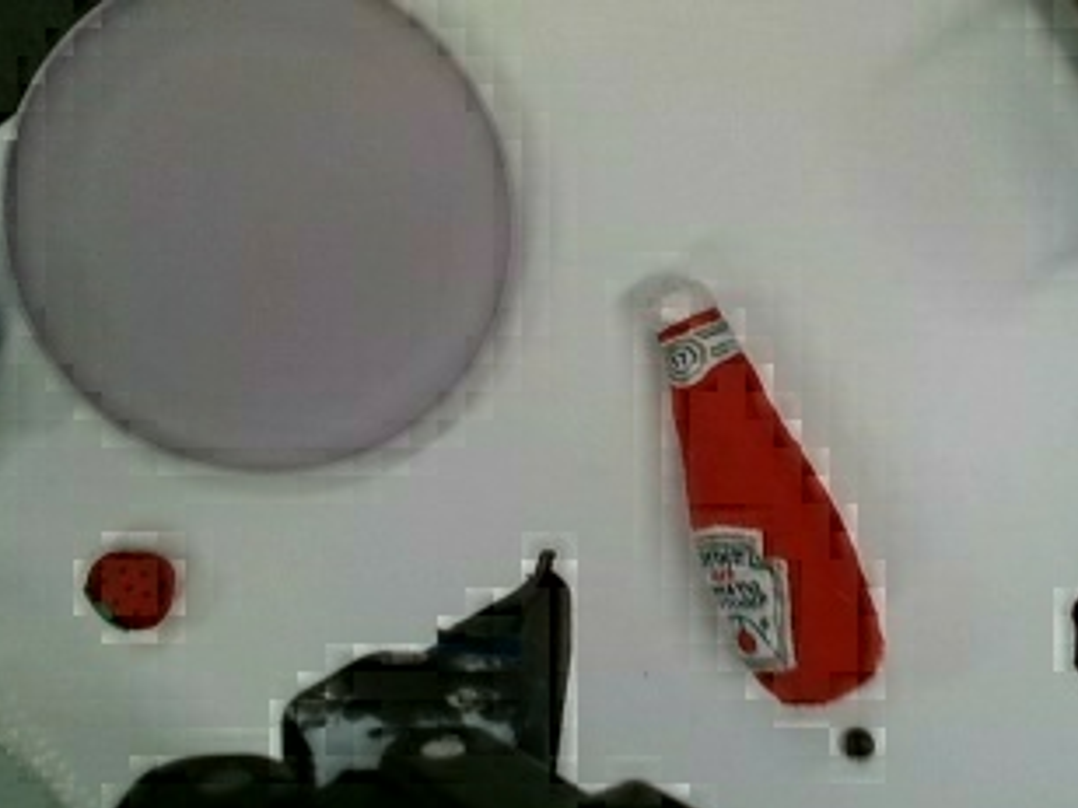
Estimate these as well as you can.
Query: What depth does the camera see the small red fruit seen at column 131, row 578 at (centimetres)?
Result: Around 52.3 cm
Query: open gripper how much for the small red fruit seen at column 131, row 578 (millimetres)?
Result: Around 41 mm
